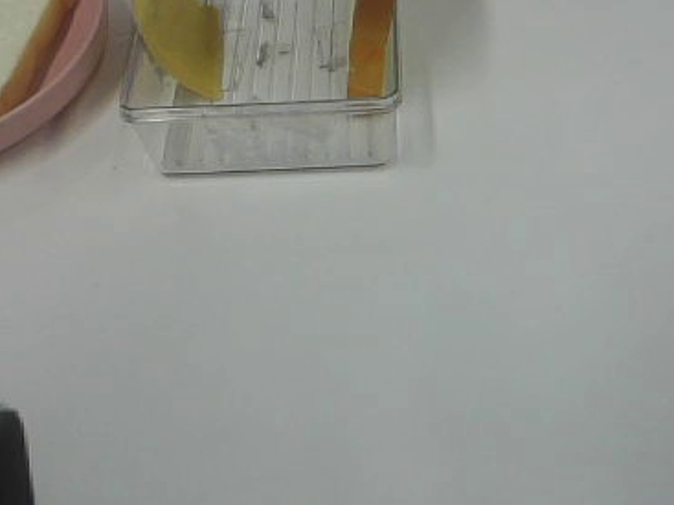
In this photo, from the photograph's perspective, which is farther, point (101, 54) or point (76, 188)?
point (101, 54)

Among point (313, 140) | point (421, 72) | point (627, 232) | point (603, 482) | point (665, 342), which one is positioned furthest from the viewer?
point (421, 72)

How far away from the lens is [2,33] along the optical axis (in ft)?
1.68

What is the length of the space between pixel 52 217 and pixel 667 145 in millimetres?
305

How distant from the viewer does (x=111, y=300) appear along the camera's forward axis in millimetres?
424

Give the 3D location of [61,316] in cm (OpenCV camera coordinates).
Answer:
(-12.3, 2.9, 42.0)

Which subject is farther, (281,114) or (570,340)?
(281,114)

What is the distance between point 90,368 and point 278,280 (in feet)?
0.29

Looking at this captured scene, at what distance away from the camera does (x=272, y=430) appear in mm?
374

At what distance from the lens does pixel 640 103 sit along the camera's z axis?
1.538 feet

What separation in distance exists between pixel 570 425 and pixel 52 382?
0.22 metres

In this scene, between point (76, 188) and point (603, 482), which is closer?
point (603, 482)

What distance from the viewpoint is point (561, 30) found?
51.0 cm

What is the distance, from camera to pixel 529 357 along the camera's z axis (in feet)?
1.26

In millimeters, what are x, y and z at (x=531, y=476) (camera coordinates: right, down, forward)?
(74, 85, 350)

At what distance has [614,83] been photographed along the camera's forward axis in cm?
48.0

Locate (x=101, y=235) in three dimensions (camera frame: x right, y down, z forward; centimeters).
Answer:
(-11.3, -0.8, 44.8)

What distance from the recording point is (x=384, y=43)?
43.2cm

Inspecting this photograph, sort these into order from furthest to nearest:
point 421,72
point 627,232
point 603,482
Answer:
1. point 421,72
2. point 627,232
3. point 603,482

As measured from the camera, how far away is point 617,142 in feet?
1.49

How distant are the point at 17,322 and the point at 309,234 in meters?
0.14

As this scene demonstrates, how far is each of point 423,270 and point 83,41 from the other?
24.8 centimetres

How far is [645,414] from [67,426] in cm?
23.4
